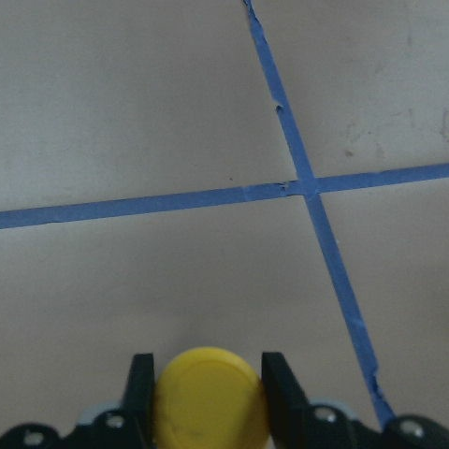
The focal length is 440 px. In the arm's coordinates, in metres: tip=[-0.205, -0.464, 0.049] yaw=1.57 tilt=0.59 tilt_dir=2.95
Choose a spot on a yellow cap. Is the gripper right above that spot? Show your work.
Yellow cap: at (209, 395)
Going straight down, the gripper lands at: (206, 381)
Error right in the picture ≈ -0.004 m
Error up in the picture ≈ -0.007 m
Picture right, in the arm's axes = (cos(yaw), sin(yaw)) = (cos(1.57), sin(1.57)) = (0.001, 1.000)
Picture up, in the arm's axes = (-sin(yaw), cos(yaw)) = (-1.000, 0.001)
Move = error right · picture right + error up · picture up = -0.004 · (0.001, 1.000) + (-0.007) · (-1.000, 0.001) = (0.007, -0.004) m
Goal = tip + move = (-0.205, -0.464) + (0.007, -0.004) = (-0.198, -0.468) m
Length of the move = √(0.007² + (-0.004)²) = 0.008 m
Lined up (within 0.02 m)? 0.008 < 0.02, so yes
